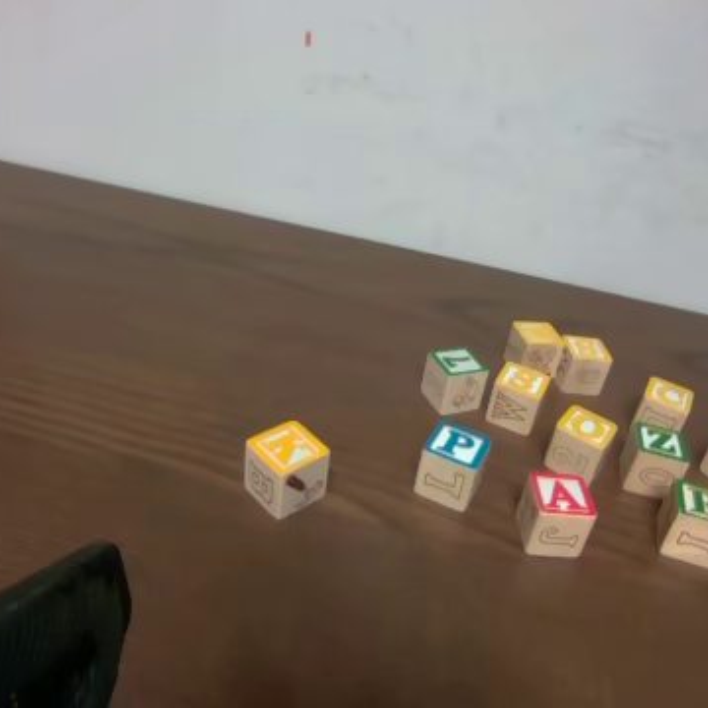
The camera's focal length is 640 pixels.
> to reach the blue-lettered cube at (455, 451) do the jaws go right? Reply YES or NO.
YES
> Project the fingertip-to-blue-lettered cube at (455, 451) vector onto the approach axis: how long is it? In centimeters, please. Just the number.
20.4
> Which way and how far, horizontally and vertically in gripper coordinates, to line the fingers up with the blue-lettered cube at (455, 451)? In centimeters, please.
1.3 to the right, 11.7 down
